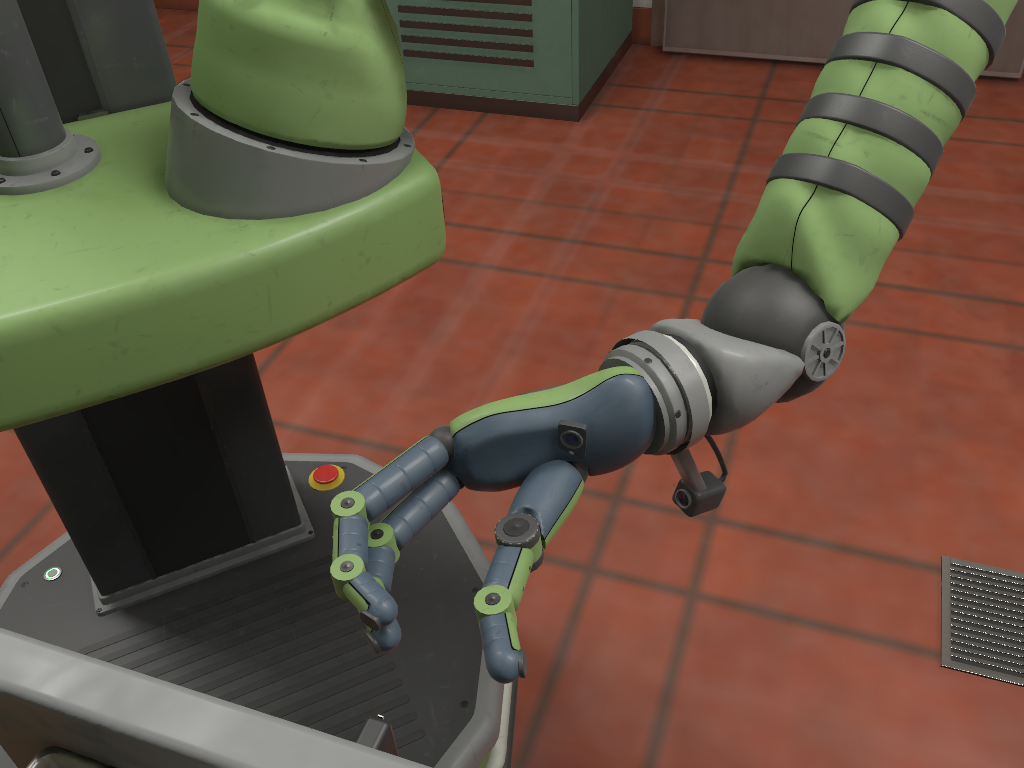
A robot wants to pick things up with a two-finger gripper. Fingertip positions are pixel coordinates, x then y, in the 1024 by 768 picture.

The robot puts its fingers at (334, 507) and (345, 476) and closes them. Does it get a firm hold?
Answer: No

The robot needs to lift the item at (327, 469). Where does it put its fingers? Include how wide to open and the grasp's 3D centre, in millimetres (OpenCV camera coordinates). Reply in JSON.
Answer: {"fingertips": [[300, 482], [351, 474]], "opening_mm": 67, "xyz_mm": [-245, 125, 1226]}

